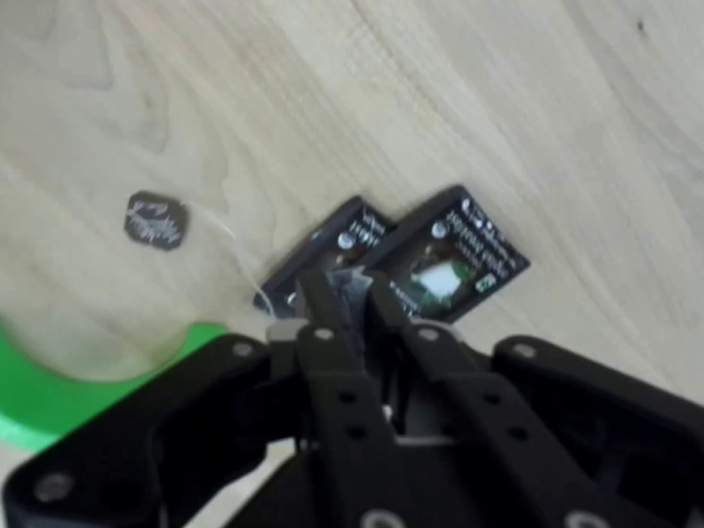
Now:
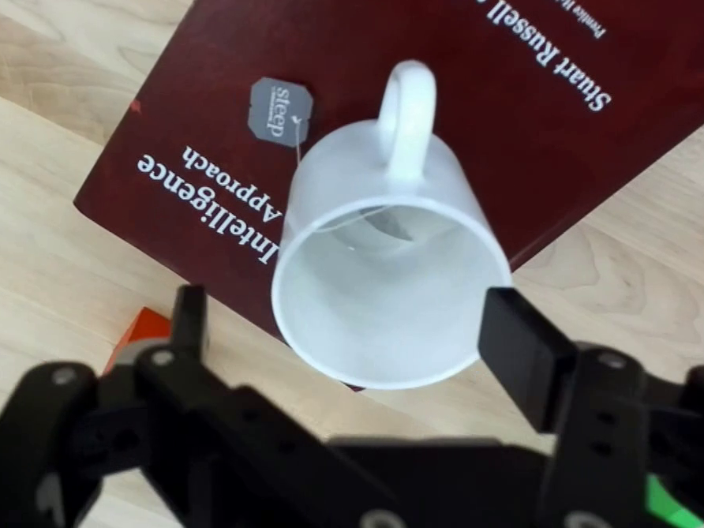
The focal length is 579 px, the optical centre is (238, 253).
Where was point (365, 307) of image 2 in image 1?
out of view
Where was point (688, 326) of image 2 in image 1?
[216, 188]
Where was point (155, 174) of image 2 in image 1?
out of view
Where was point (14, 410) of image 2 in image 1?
on the gripper
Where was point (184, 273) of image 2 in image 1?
out of view
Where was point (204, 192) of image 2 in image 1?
out of view
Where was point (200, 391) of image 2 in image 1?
on the gripper
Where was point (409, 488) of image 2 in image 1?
on the gripper
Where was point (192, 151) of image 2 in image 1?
out of view
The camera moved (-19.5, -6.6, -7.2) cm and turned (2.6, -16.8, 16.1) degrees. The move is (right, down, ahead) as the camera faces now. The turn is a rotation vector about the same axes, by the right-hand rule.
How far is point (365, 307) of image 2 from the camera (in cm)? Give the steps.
Same point in image 1: out of view, so can't triangulate
Estimated depth ≈ 24.2 cm
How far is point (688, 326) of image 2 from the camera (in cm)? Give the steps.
Same point in image 1: (216, 188)
Lens distortion: small
Without the rotation = (216, 188) rotated by (-2.6, 16.8, -16.1) degrees = (372, 197)
Disparity in x = 372 − 688 = -316 px
Pixels from centre = 372 − 238 = 134 px
Depth = (focal length × move right − pixels from centre × move ahead) / disparity = (579 × (-19.5) − 134 × (-7.2)) / (-316) = (-11290.5 − (-964.8)) / (-316) = -10325.7 / (-316) = 32.7 cm
